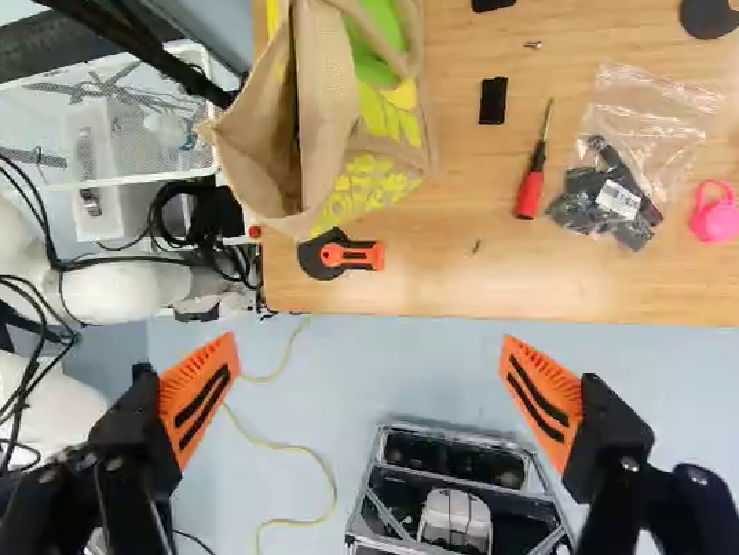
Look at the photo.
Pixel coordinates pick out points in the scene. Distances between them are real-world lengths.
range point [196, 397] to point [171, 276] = 22 in
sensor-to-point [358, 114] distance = 10 in
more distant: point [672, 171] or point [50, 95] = Point [50, 95]
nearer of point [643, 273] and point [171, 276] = Point [643, 273]
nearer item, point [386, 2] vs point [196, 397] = Point [196, 397]
